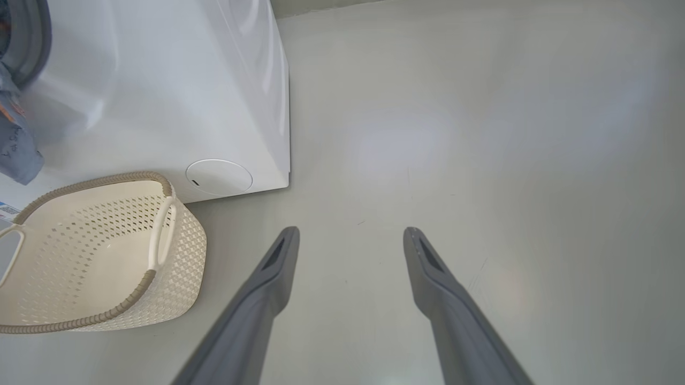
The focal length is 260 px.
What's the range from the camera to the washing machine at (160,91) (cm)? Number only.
29.9
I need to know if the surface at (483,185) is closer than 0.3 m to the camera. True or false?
False
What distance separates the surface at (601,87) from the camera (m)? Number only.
0.560
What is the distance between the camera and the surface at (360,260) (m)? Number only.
0.428
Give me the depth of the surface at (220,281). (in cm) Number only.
43.6
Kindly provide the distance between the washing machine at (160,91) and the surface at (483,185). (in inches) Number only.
20.0
